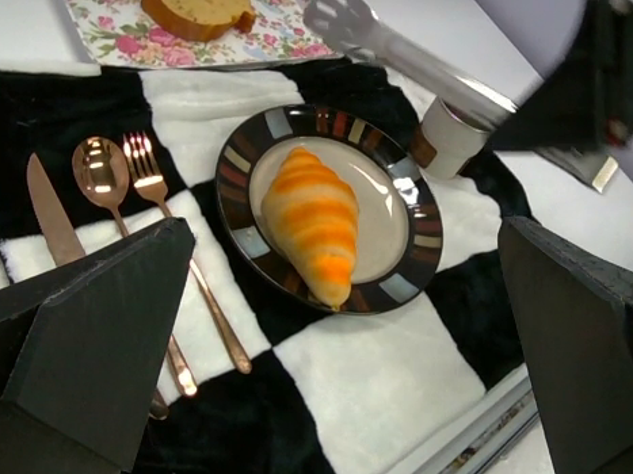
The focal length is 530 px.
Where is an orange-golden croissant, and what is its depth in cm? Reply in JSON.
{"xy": [312, 217], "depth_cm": 41.9}
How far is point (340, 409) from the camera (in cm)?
38.4
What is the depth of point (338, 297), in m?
0.405
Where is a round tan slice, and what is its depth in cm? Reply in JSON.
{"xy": [197, 3], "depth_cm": 56.4}
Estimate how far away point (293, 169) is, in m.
0.452
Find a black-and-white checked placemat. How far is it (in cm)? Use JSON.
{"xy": [400, 379], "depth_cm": 42.1}
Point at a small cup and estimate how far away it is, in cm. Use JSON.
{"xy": [452, 133], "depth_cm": 54.3}
